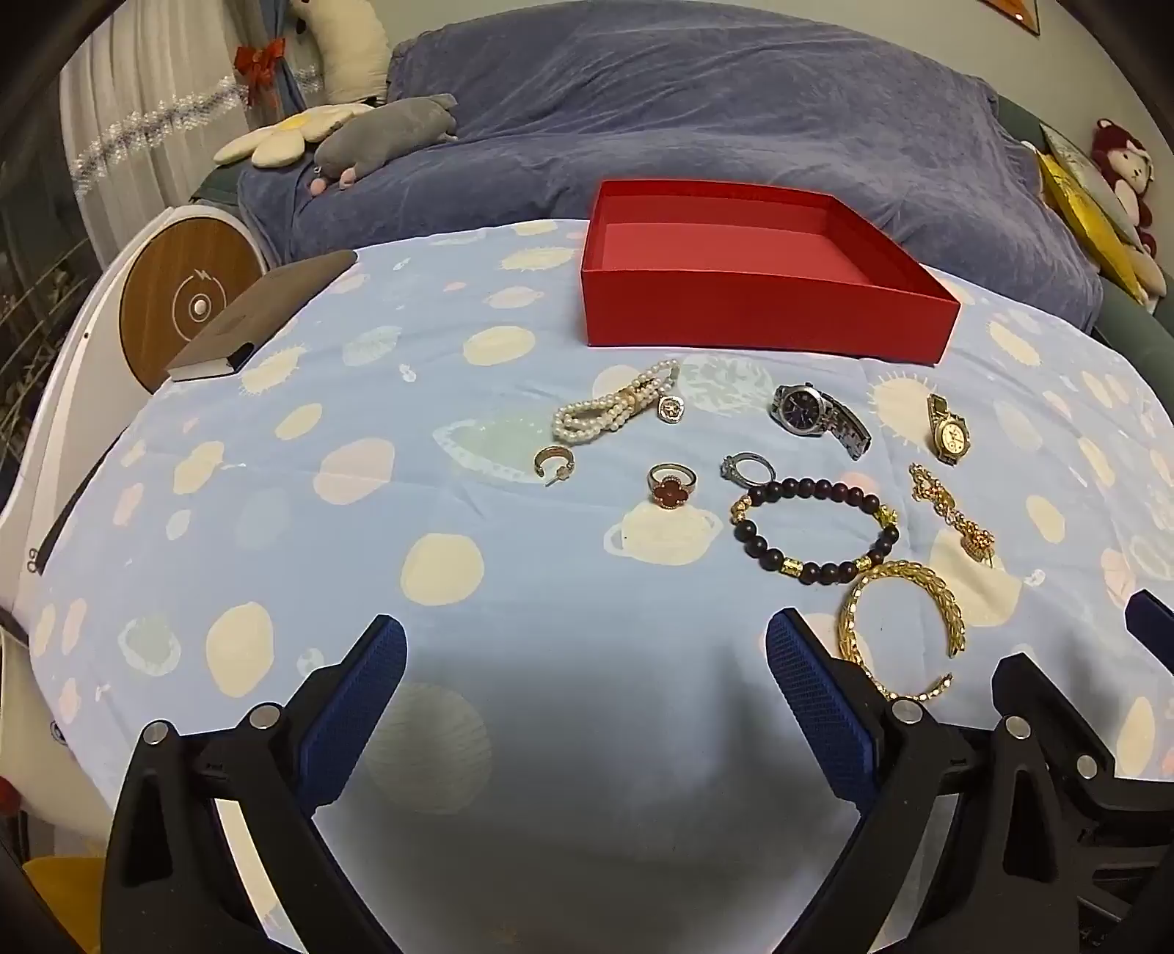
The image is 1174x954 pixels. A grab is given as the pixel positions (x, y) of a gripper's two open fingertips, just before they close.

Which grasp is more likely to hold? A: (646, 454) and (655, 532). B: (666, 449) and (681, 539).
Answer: B

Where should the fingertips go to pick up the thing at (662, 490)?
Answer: [[664, 445], [680, 544]]

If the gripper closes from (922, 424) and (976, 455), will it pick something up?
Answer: Yes

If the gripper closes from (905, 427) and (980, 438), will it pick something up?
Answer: Yes

